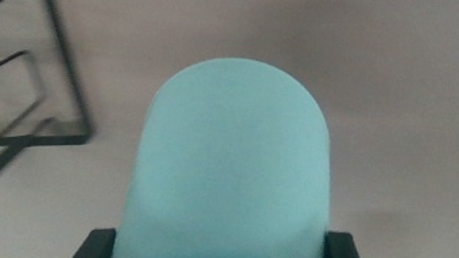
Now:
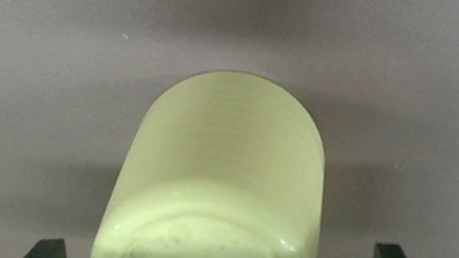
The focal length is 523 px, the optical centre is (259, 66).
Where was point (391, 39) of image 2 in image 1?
out of view
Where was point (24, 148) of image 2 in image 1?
out of view
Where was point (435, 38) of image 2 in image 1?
out of view
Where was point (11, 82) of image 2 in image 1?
out of view
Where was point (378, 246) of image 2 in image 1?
on the gripper
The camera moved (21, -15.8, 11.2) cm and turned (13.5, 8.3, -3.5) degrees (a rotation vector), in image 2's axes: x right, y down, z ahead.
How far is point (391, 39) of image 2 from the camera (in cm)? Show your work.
Match in image 1: out of view, so can't triangulate
Depth ≈ 19.5 cm
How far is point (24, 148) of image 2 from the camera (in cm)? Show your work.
Match in image 1: out of view, so can't triangulate
Depth ≈ 21.0 cm
